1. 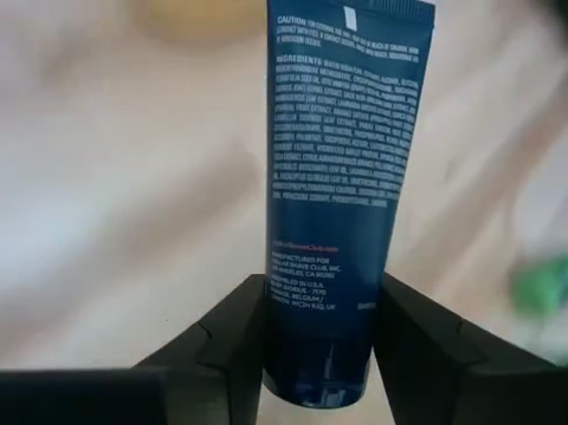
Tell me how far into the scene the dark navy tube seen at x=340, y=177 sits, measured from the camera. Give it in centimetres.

Roughly 8.3 cm.

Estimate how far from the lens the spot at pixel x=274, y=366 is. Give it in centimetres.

Roughly 9.0 cm.

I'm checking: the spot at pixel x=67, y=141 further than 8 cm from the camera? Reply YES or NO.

YES.

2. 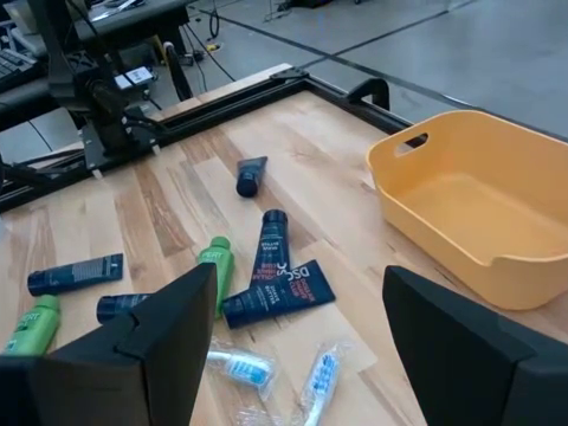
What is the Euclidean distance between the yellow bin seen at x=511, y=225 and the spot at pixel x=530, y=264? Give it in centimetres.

Roughly 13.7 cm.

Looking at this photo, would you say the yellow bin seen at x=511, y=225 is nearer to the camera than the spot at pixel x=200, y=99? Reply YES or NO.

YES.

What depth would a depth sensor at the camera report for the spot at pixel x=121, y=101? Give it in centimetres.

Roughly 61.8 cm.

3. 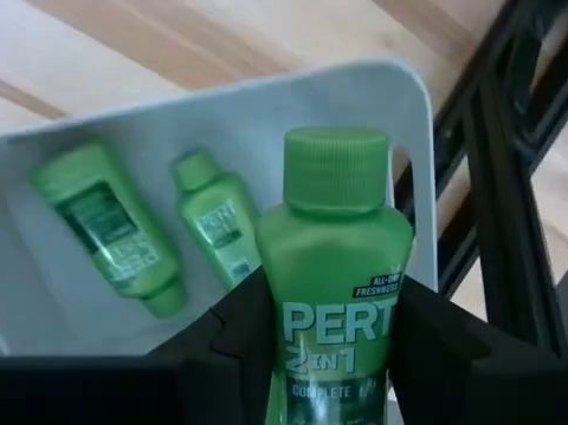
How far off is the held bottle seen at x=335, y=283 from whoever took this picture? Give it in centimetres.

Roughly 7.9 cm.

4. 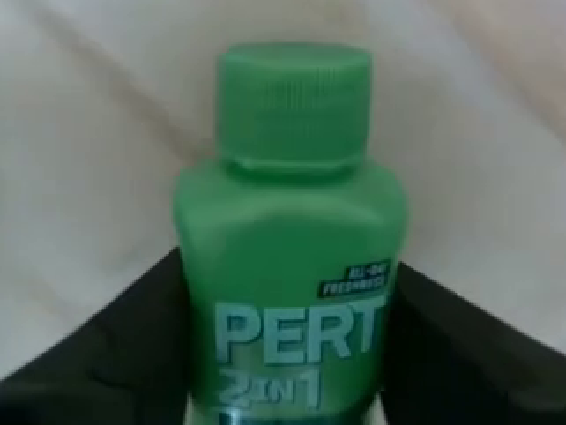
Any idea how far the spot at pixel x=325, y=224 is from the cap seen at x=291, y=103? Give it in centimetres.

Roughly 1.7 cm.

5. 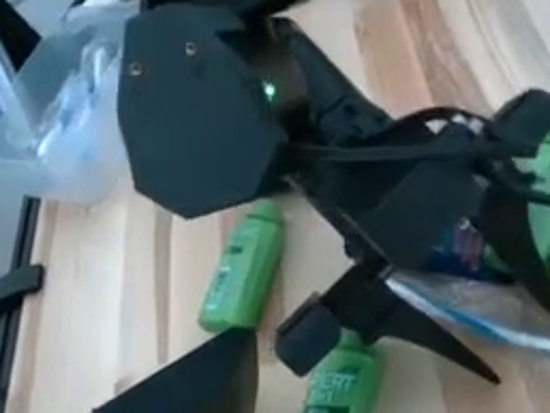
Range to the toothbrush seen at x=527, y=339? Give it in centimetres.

Roughly 35.6 cm.

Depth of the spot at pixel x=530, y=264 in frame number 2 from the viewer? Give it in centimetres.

Roughly 27.2 cm.

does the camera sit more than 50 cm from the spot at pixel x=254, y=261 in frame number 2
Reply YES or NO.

NO.

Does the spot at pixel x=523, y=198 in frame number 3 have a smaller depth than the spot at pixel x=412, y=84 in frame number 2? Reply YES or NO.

YES.

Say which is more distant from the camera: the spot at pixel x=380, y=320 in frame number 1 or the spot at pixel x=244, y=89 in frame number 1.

The spot at pixel x=244, y=89 in frame number 1.

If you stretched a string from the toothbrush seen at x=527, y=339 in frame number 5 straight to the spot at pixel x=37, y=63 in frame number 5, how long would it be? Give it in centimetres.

Roughly 52.1 cm.

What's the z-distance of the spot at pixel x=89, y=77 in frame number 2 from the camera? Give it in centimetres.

Roughly 57.3 cm.

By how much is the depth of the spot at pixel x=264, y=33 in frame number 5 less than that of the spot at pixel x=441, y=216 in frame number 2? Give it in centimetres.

12.8 cm.

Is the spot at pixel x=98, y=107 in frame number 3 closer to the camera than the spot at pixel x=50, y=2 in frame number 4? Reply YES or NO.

NO.

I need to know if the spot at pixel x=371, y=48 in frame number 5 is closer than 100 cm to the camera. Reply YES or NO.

YES.

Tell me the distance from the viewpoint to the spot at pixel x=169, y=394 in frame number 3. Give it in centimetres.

Roughly 3.6 cm.

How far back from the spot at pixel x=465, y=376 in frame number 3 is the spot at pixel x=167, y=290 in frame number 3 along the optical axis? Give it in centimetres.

Roughly 14.5 cm.

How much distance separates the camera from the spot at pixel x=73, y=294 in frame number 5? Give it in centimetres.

Roughly 56.7 cm.

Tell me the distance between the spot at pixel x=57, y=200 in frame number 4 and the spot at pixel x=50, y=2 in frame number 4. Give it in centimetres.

Roughly 3.5 cm.

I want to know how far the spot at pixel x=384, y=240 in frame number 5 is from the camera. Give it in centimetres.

Roughly 28.4 cm.

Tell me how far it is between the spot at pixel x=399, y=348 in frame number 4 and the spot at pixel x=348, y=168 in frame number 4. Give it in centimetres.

Roughly 2.8 cm.

